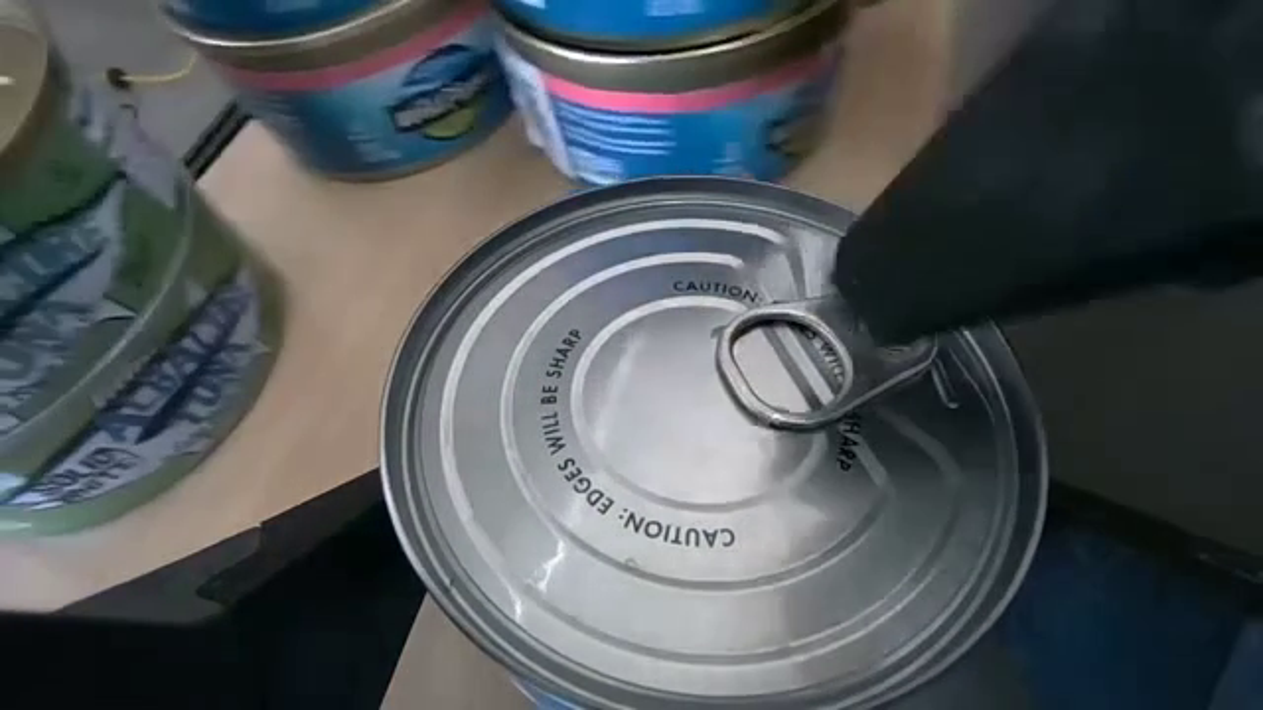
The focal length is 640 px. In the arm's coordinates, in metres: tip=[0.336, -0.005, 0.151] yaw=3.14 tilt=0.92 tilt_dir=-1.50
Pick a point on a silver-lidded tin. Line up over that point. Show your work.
Silver-lidded tin: at (689, 454)
Spot straight below the gripper: (696, 472)
Error right in the picture ≈ -0.001 m
Error up in the picture ≈ -0.010 m, after correcting for the viewing angle (in raw pixels, the point is above the landing spot)
Picture right, in the arm's axes = (cos(yaw), sin(yaw)) = (cos(3.14), sin(3.14)) = (-1.000, 0.002)
Picture up, in the arm's axes = (-sin(yaw), cos(yaw)) = (-0.002, -1.000)
Move = error right · picture right + error up · picture up = -0.001 · (-1.000, 0.002) + (-0.010) · (-0.002, -1.000) = (0.001, 0.010) m
Target = tip + move = (0.336, -0.005) + (0.001, 0.010) = (0.337, 0.005) m
Distance to move = √(0.001² + 0.010²) = 0.010 m
Lined up before the move (within 0.02 m)? 0.010 < 0.02, so yes
